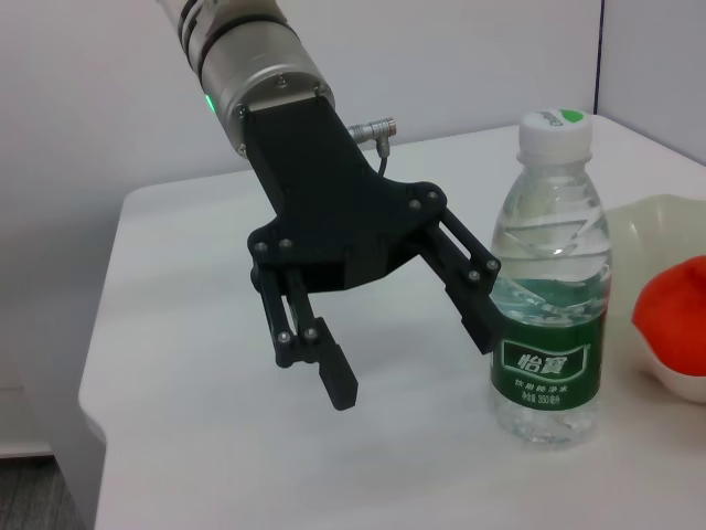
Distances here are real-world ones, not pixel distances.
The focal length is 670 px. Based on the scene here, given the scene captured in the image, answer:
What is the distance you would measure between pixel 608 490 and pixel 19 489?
4.724 feet

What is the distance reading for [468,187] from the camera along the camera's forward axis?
2.307ft

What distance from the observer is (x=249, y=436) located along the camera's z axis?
40.0 cm

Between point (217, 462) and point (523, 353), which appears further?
point (217, 462)

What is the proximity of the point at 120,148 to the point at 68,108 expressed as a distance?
6.8 cm

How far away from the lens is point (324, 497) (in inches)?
13.92

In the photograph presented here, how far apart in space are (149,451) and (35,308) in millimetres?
546

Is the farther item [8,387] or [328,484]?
[8,387]

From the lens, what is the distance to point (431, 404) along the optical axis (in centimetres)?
41.0

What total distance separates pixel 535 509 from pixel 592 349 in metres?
0.09

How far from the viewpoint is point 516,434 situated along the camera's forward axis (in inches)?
14.86

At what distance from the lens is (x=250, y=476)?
372 millimetres

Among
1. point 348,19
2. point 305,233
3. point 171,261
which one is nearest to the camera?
point 305,233

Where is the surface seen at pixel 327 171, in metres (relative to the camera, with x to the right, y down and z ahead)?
(-0.014, -0.040, 0.283)

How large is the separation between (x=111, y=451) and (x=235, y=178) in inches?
17.53

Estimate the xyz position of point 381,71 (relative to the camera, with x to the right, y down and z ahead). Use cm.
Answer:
(2.4, -23.4, 80.1)

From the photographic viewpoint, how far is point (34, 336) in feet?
2.88

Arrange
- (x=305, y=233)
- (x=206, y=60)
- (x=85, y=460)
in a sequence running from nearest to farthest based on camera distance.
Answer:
(x=305, y=233) → (x=206, y=60) → (x=85, y=460)

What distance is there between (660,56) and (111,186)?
637mm

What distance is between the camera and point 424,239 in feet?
0.96

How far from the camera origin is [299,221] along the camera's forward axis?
268 millimetres

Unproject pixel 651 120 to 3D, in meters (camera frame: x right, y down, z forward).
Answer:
(0.330, -0.165, 0.766)

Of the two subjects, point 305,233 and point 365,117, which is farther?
point 365,117
